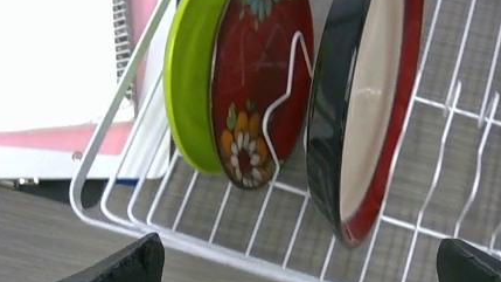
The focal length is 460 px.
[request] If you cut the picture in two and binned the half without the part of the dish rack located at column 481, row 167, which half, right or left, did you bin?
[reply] Left.
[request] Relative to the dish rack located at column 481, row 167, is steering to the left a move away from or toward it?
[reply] Away from.
